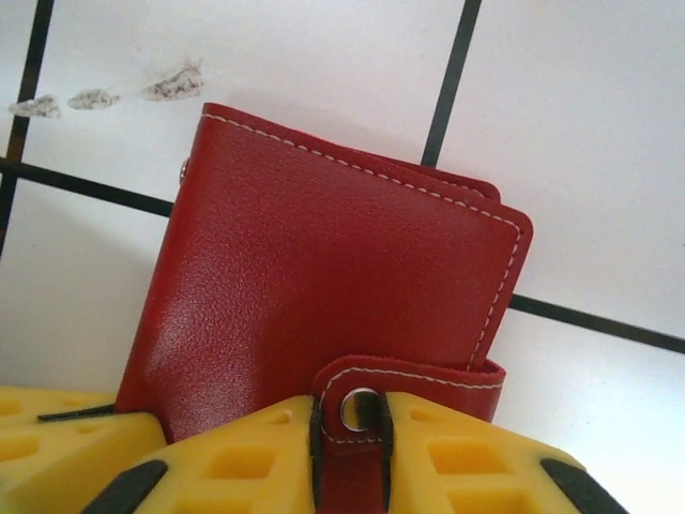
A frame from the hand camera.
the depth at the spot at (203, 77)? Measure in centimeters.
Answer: 10.3 centimeters
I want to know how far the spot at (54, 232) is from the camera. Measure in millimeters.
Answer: 105 millimeters
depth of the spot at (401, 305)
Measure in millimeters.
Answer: 92 millimeters
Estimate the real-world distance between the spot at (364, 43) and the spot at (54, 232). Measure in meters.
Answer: 0.091 meters
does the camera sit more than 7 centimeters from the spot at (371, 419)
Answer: yes
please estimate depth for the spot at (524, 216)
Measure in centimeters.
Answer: 9.1 centimeters
